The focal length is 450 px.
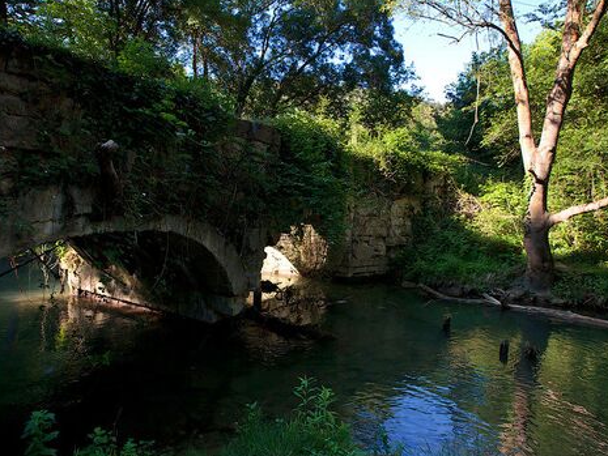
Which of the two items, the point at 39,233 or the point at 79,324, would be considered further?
the point at 79,324

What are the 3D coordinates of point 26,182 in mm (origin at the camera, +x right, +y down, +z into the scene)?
(-2210, -365, 3437)

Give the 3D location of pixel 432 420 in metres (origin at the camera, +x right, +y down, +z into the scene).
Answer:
(1.38, 2.08, 4.98)

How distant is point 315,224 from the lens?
8.54 metres

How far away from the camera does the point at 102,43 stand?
23.0 ft

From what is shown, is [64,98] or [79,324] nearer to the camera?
[64,98]

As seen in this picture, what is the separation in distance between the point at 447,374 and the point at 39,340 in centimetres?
610

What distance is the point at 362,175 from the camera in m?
13.3

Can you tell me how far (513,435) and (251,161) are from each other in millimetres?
4552

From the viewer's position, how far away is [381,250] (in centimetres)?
1429

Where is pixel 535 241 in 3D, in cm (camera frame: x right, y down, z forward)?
(536, 30, 1081)

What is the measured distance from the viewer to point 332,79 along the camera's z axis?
57.2 ft

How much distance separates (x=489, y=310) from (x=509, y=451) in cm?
688

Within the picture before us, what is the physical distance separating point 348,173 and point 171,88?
550 centimetres

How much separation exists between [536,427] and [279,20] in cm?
1520

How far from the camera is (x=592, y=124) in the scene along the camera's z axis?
39.7 feet

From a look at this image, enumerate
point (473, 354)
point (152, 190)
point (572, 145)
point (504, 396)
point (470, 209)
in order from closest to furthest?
1. point (152, 190)
2. point (504, 396)
3. point (473, 354)
4. point (572, 145)
5. point (470, 209)

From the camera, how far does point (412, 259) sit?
46.7 feet

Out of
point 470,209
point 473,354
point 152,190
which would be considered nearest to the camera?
point 152,190

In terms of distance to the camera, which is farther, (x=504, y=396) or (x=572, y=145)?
(x=572, y=145)

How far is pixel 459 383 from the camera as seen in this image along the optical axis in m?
6.12

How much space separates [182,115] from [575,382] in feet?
20.5

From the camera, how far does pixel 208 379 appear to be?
582cm
